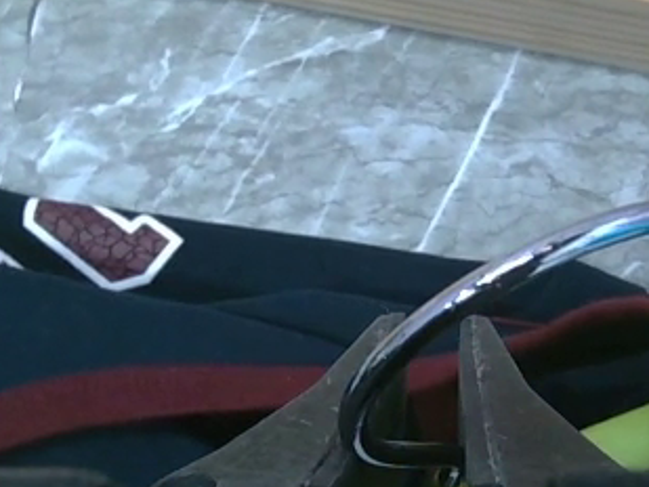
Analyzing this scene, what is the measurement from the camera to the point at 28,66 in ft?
1.143

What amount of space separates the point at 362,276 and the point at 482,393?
21.2cm

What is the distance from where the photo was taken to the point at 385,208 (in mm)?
335

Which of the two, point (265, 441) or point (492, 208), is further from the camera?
point (492, 208)

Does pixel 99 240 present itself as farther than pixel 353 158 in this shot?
No

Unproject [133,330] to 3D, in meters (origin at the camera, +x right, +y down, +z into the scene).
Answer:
(-0.059, 0.028, 0.274)

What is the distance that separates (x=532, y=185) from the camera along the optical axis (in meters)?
0.340

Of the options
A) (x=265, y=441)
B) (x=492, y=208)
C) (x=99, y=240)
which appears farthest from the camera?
(x=492, y=208)

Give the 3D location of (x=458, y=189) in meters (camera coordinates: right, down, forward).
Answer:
(0.056, -0.022, 0.338)

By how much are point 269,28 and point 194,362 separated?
15.8cm

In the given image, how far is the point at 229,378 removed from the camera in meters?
0.258

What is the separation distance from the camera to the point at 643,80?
0.356 metres

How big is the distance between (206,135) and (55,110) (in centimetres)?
5.9

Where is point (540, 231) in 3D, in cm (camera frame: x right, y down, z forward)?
(8.9, -0.5, 33.4)

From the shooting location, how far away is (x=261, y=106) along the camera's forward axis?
346mm

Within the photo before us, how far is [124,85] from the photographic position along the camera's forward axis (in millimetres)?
347

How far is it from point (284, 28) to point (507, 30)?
0.095m

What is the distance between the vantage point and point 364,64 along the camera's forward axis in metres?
0.354

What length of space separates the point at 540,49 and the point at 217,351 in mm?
196

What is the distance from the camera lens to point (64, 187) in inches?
13.14

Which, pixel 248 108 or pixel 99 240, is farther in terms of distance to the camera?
pixel 248 108

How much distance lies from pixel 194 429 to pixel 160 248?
0.267 feet

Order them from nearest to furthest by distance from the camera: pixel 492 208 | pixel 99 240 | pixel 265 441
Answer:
pixel 265 441 < pixel 99 240 < pixel 492 208
